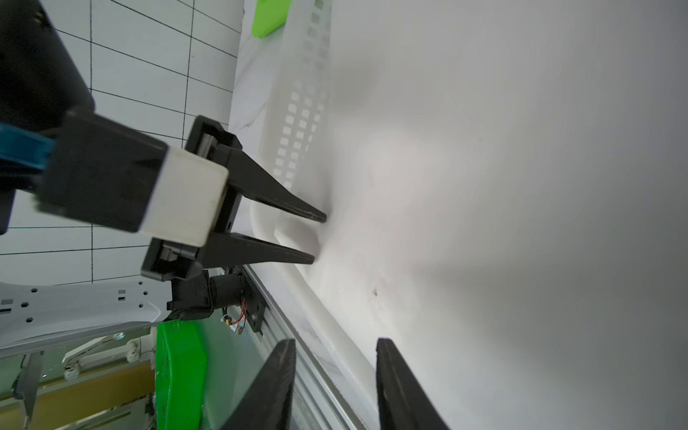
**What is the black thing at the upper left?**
It is a robot gripper with two pointed fingers.

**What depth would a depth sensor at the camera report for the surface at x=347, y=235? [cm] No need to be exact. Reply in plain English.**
About 19 cm from the camera.

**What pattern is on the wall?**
A grid of dark lines

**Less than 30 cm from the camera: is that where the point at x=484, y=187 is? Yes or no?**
yes

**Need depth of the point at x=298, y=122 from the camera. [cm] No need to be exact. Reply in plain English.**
About 23 cm from the camera.

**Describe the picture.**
A black two-fingered robot gripper reaches over a white surface beside a white plastic piece with square holes, with a tiled wall and green objects around it.

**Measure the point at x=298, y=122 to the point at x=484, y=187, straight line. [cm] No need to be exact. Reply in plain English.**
The distance is about 17 cm.

